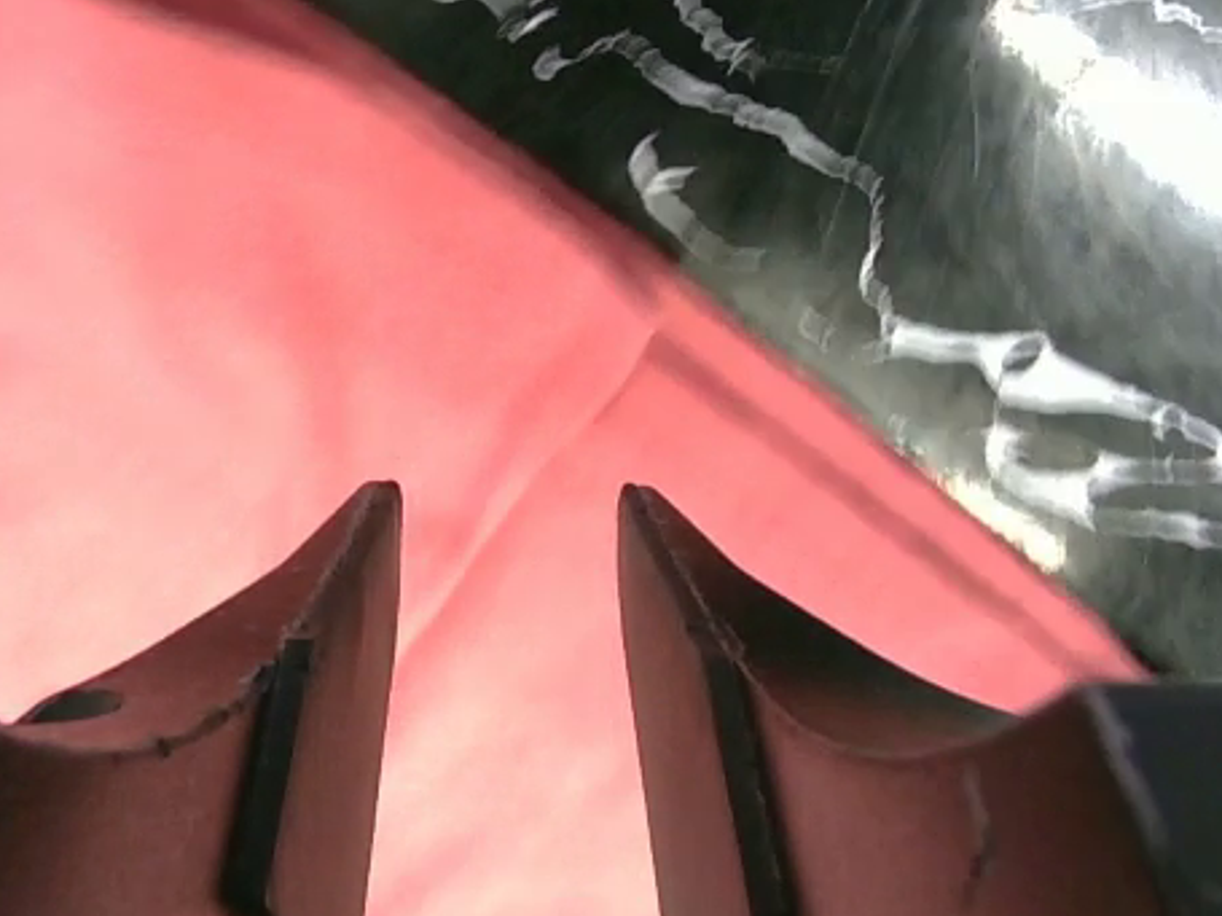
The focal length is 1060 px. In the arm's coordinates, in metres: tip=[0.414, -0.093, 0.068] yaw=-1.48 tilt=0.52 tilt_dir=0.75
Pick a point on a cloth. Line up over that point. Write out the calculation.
Cloth: at (240, 253)
Spot straight below the gripper: (597, 364)
Error right in the image ≈ -0.068 m
Error up in the image ≈ 0.015 m
Image right, in the arm's axes = (cos(yaw), sin(yaw)) = (cos(-1.48), sin(-1.48)) = (0.091, -0.996)
Image up, in the arm's axes = (-sin(yaw), cos(yaw)) = (0.996, 0.091)
Move = error right × image right + error up × image up = -0.068 × (0.091, -0.996) + 0.015 × (0.996, 0.091) = (0.009, 0.069) m
Goal = tip + move = (0.414, -0.093) + (0.009, 0.069) = (0.423, -0.024) m
Length of the move = √(0.009² + 0.069²) = 0.070 m
Lined up already (within 0.02 m)? 0.070 ≥ 0.02, so no
